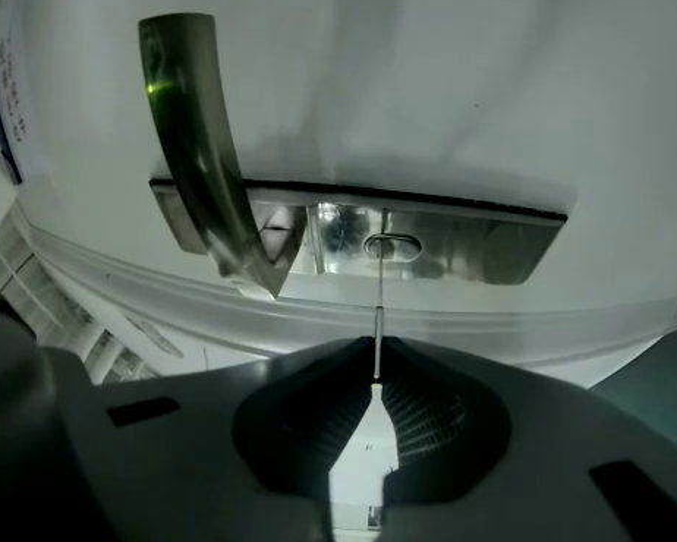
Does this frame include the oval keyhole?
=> yes
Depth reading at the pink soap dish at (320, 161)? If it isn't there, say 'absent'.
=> absent
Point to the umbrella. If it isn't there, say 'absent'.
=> absent
